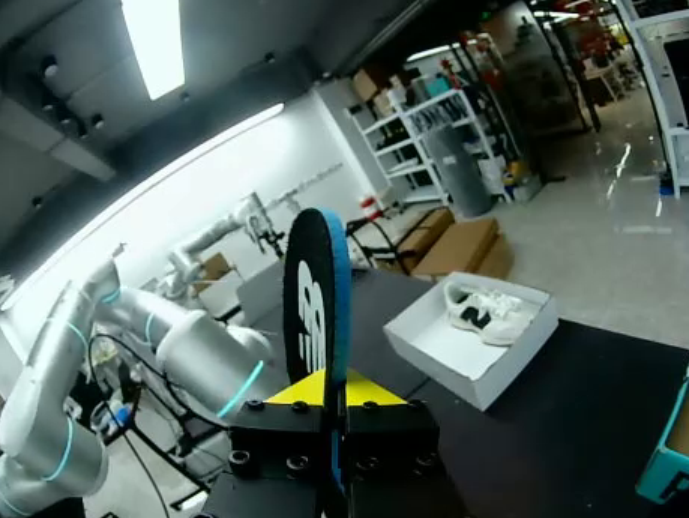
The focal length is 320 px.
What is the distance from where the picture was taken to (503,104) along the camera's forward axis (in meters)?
2.96

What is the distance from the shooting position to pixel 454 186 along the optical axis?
3507 mm

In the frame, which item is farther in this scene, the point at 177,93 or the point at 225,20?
the point at 177,93

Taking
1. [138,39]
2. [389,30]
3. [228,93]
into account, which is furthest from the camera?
[228,93]

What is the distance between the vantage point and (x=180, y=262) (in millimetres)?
1357

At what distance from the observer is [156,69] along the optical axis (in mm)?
1524

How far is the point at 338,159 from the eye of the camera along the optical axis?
5.16 meters

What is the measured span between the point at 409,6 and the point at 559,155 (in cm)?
293.9

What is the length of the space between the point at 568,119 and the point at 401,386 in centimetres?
562.3

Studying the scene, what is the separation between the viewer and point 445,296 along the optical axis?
0.87 meters

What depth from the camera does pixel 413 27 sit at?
3.94m

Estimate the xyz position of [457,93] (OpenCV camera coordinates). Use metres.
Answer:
(1.260, -1.832, 3.040)

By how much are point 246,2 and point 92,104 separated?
2075 millimetres

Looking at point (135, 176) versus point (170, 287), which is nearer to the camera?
point (170, 287)

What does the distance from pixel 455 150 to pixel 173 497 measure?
4255 millimetres

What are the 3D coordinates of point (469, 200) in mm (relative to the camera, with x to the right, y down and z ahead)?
(1466, -687, 3499)

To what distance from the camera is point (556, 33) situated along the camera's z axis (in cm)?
309.7

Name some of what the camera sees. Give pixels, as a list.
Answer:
- dark blue-edged insole (315, 295)
